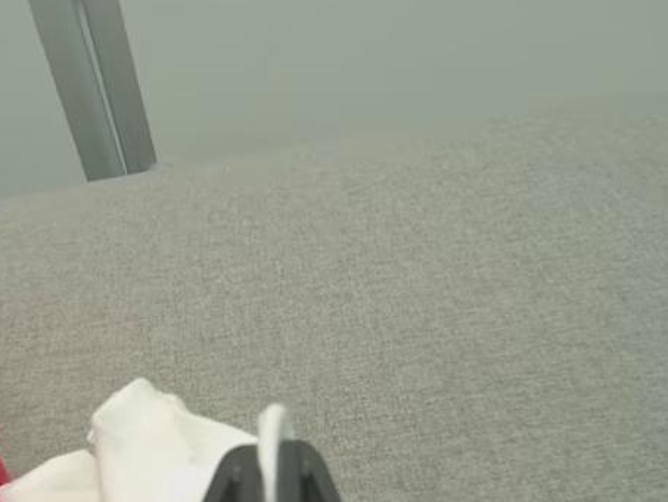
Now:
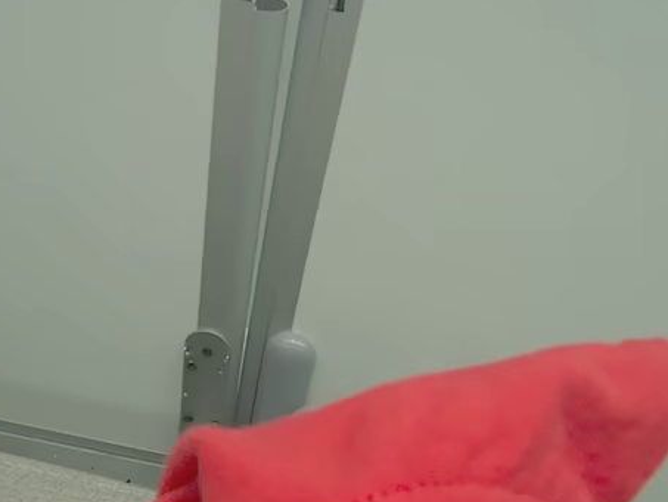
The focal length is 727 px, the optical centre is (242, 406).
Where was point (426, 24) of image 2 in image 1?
out of view
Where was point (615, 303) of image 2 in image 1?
[395, 12]
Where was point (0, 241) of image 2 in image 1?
out of view
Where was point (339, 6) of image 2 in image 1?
out of view
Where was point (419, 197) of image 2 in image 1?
out of view
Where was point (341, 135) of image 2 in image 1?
out of view
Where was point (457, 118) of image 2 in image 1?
out of view
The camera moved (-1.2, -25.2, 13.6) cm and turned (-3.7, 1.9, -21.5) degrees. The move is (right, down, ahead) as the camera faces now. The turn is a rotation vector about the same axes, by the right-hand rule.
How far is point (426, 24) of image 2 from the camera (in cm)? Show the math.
In image 1: out of view, so can't triangulate
Depth by eye ≈ 39.9 cm
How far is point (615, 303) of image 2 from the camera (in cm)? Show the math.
In image 1: (395, 12)
Lens distortion: small
Corrected for the turn = (395, 12) rotated by (3.7, -1.9, 21.5) degrees = (521, 37)
Shift in y = 37 − 303 = -266 px
Pixels from centre = 37 − 406 = -369 px
Depth = (focal length × move down − pixels from centre × move ahead) ÷ shift = (727 × (-25.2) − (-369) × 13.6) ÷ (-266) = (-18320.4 − (-5018.4)) ÷ (-266) = -13302 ÷ (-266) = 50.0 cm
